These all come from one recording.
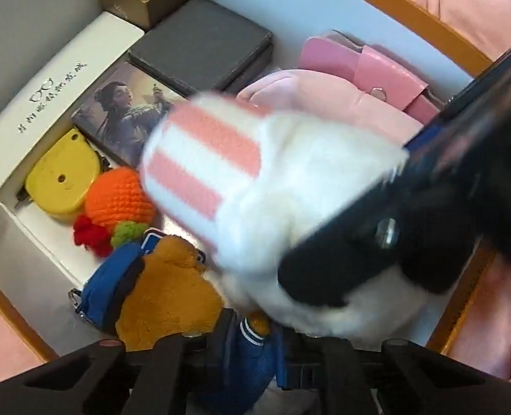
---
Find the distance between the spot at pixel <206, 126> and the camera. 12.2 centimeters
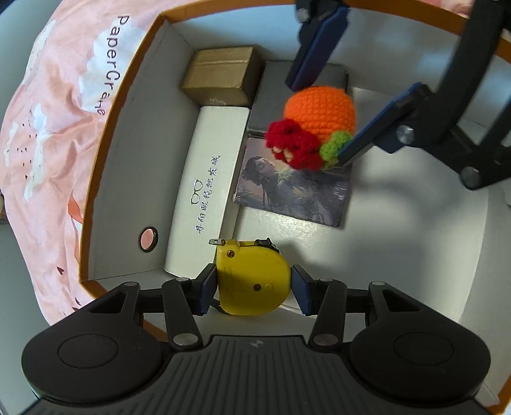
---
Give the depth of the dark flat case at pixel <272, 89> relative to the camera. 17.1 centimeters
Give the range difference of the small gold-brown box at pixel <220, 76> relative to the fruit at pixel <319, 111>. 3.0 centimeters
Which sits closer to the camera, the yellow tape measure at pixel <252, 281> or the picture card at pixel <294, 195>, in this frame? The yellow tape measure
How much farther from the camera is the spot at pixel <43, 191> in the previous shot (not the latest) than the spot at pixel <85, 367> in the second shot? 17.7 centimeters
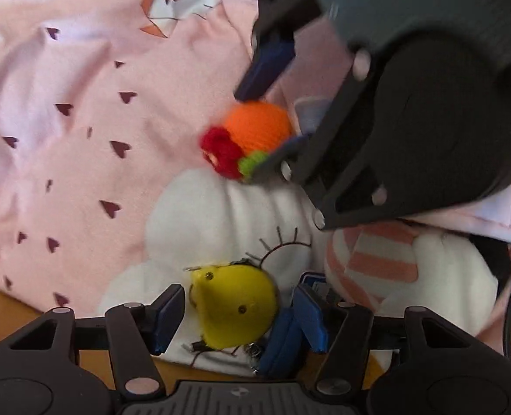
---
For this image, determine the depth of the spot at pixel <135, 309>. 9.6 centimeters
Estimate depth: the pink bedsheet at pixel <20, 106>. 18.7 centimeters
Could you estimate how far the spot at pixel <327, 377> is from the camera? 6.2 centimeters
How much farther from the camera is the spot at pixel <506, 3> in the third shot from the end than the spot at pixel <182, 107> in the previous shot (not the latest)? 7.9 centimeters
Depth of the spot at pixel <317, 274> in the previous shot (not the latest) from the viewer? 19.4 centimeters
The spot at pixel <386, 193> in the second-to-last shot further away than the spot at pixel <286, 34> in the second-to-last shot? Yes
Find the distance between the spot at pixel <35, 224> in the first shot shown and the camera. 22.1 centimeters
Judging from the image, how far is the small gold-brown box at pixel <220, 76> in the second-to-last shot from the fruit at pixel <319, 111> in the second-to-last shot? 8.5 centimeters
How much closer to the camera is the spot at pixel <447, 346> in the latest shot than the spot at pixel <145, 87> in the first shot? 16.4 centimeters
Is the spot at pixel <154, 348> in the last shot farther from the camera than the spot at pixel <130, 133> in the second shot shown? No
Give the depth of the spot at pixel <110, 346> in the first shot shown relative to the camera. 8.9 centimeters
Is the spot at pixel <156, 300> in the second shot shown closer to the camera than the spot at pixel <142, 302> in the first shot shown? Yes
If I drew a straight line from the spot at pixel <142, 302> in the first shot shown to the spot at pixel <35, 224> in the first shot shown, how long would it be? 11.8 centimeters
